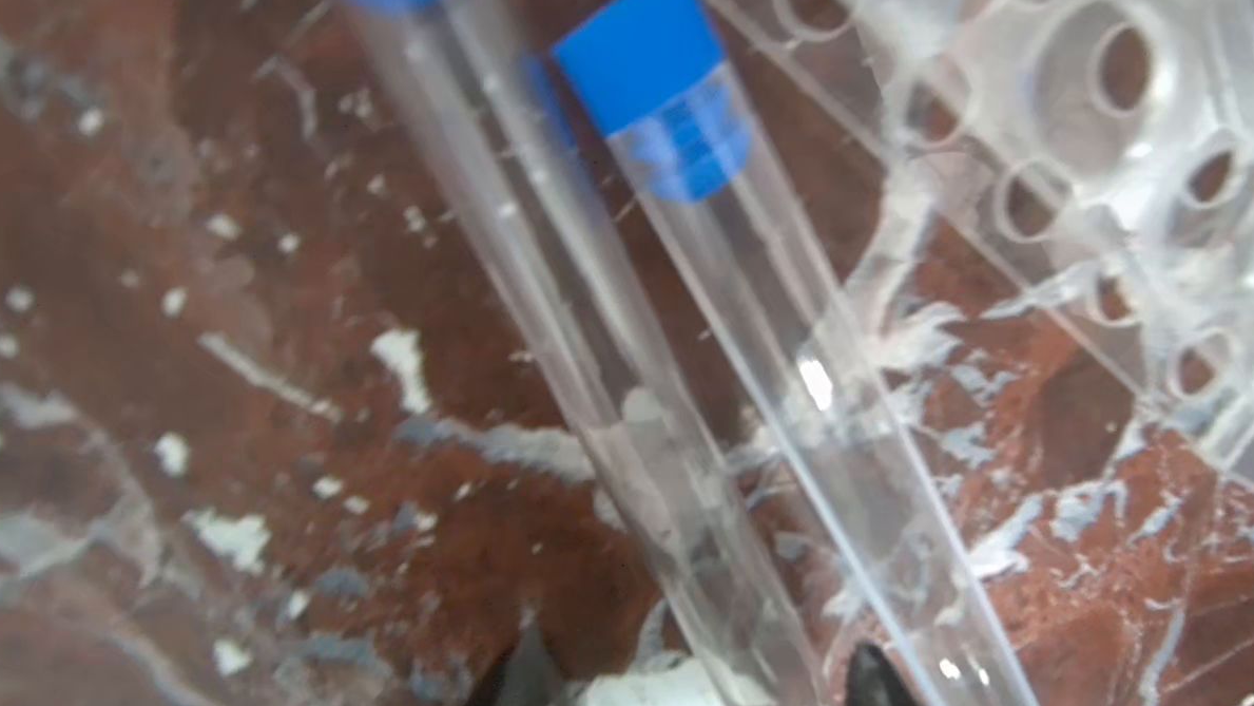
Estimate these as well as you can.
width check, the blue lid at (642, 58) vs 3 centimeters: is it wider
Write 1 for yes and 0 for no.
0

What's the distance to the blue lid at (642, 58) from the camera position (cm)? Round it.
7

